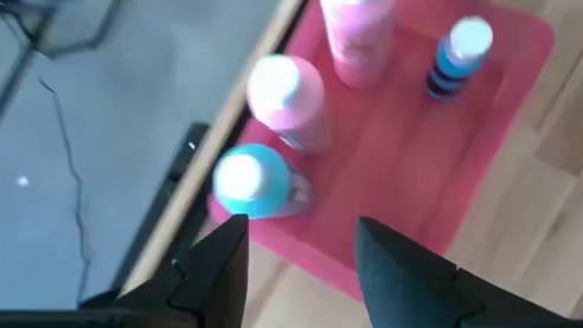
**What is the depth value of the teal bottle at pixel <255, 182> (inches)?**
around 8.7in

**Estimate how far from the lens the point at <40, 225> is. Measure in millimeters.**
around 1411mm

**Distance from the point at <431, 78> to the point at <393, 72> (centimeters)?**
around 5.0cm

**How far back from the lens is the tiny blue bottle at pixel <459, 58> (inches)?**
around 10.9in

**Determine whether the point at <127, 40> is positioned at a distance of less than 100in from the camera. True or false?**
true

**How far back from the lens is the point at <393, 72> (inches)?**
around 14.8in

